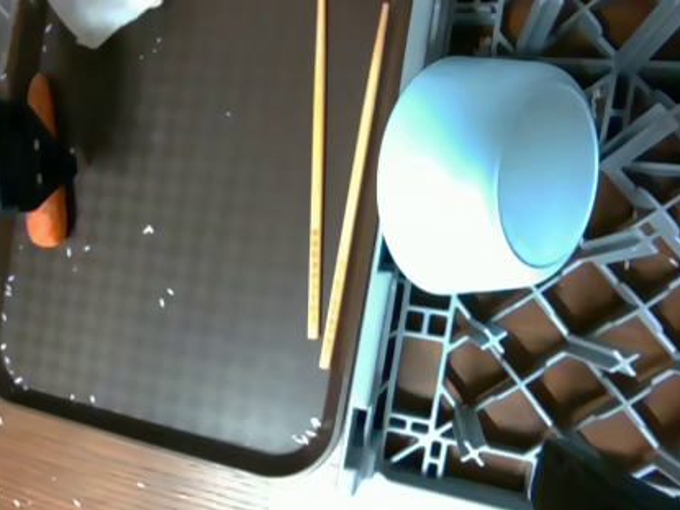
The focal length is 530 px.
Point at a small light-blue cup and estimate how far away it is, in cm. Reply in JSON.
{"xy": [484, 173], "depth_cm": 21.3}
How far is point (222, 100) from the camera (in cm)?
37.5
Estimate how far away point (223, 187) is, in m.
0.374
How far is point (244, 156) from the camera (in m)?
0.370
